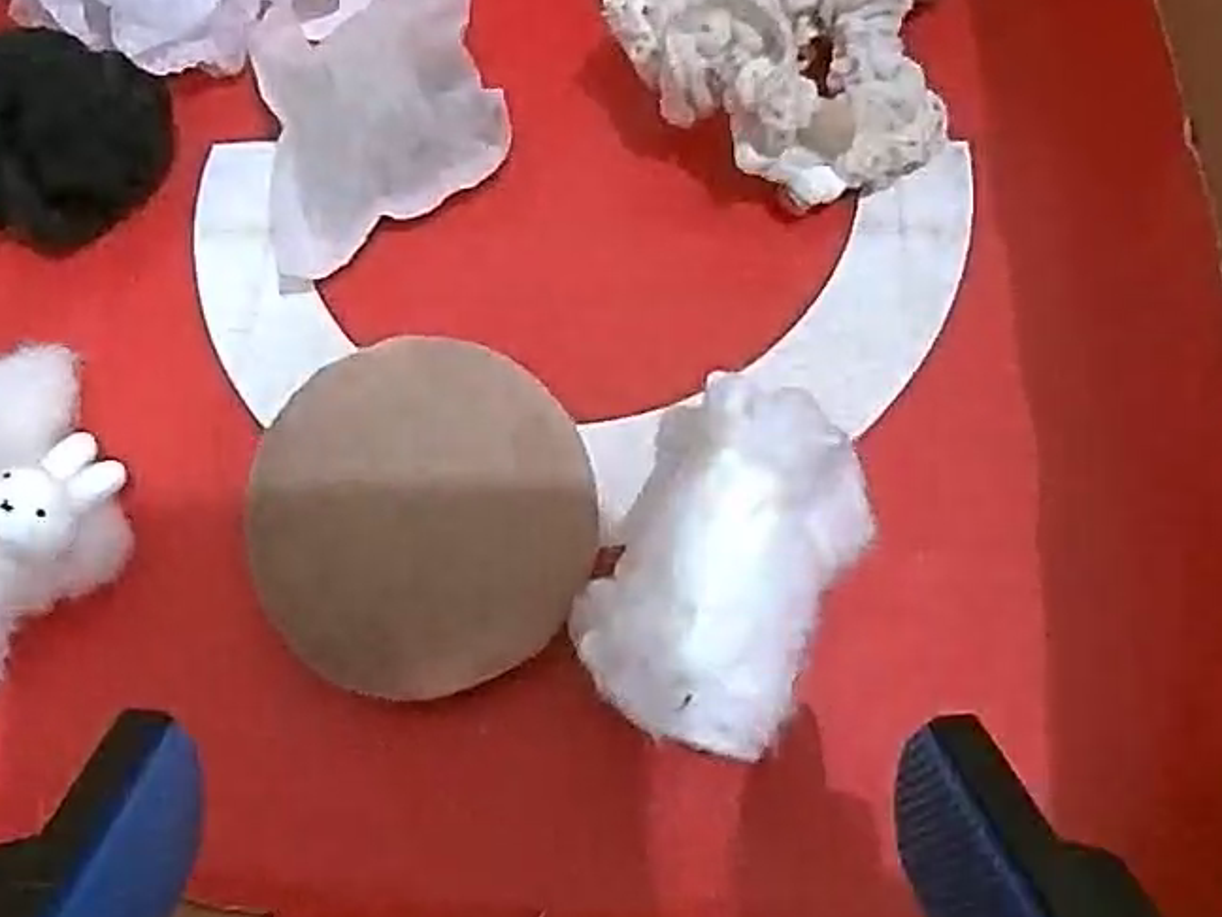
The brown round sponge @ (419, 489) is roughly 5 cm across.
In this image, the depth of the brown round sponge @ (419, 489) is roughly 17 cm.
